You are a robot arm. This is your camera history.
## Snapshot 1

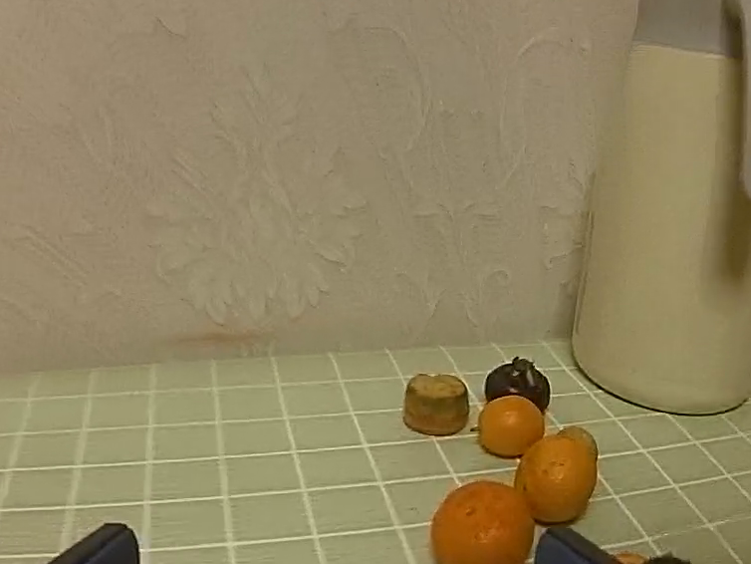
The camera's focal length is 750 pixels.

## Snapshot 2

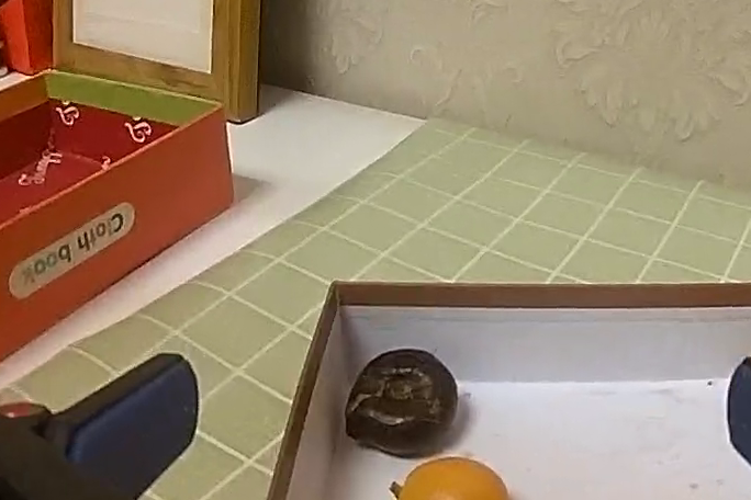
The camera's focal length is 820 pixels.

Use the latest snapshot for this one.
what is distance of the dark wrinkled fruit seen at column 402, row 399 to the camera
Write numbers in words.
twenty-seven centimetres
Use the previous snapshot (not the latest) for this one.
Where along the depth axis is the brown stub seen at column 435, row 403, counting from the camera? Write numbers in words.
thirty-nine centimetres
